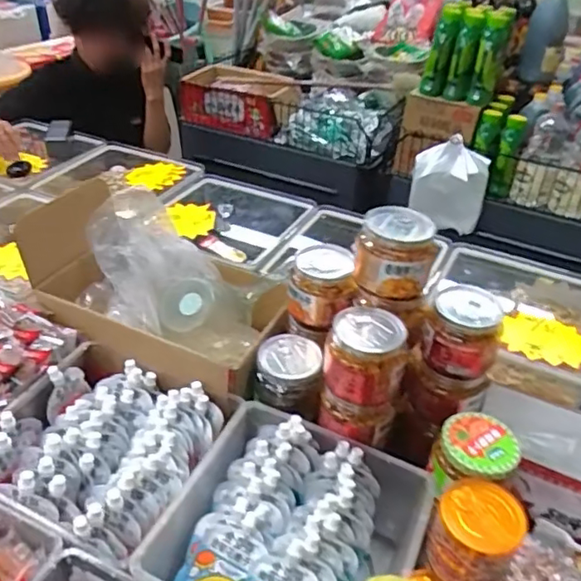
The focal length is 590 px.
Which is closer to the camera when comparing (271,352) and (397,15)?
(271,352)

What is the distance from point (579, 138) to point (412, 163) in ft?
1.469

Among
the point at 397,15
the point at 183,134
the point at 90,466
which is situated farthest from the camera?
the point at 397,15

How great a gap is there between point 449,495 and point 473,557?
7.2cm

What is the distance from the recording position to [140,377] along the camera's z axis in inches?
35.72

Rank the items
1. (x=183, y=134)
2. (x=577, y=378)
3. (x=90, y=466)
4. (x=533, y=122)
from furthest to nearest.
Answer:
(x=183, y=134) → (x=533, y=122) → (x=577, y=378) → (x=90, y=466)

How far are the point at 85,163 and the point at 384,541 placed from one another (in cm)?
102.4

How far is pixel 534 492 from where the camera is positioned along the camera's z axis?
850mm

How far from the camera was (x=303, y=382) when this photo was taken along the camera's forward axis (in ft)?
2.816

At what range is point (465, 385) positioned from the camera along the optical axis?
862 mm

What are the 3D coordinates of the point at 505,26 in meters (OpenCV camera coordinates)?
(0.602, -0.741, 1.660)

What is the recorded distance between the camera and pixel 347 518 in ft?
2.510

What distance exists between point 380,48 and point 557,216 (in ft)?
3.154

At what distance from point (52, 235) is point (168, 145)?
96.3cm

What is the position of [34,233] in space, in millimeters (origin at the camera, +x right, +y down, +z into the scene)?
(-468, -104, 1083)

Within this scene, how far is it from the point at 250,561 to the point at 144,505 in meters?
0.153

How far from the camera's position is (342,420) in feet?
2.733

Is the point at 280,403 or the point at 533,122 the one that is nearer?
the point at 280,403

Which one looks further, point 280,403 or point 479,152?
point 479,152

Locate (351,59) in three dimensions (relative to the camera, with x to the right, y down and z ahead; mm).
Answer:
(224, -847, 2170)

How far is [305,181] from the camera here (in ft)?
6.310

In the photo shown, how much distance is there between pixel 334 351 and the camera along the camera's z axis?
2.681 ft

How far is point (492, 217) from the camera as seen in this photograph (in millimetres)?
1725
